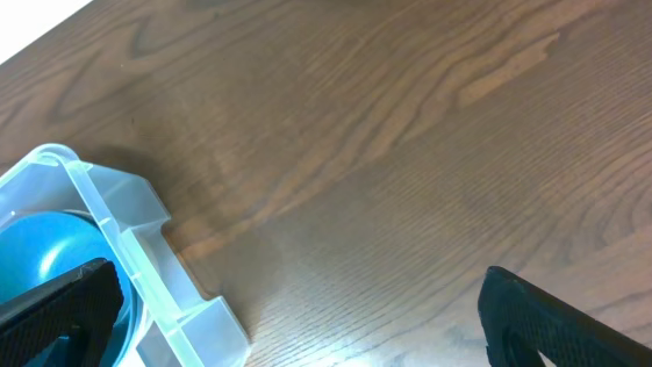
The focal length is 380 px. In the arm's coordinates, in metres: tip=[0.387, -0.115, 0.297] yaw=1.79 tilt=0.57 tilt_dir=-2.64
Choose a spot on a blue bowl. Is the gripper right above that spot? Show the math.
Blue bowl: at (30, 268)
Where the gripper would land: (346, 224)
Gap right in the image ≈ -0.327 m
Gap up in the image ≈ -0.051 m
Image right, in the arm's axes = (cos(yaw), sin(yaw)) = (cos(1.79), sin(1.79)) = (-0.217, 0.976)
Image up, in the arm's axes = (-sin(yaw), cos(yaw)) = (-0.976, -0.217)
Move = gap right · image right + gap up · image up = -0.327 · (-0.217, 0.976) + (-0.051) · (-0.976, -0.217) = (0.121, -0.308) m
Goal = tip + move = (0.387, -0.115) + (0.121, -0.308) = (0.508, -0.423) m
Length of the move = √(0.121² + (-0.308)²) = 0.331 m
Lined up (within 0.02 m)? 0.331 ≥ 0.02, so no
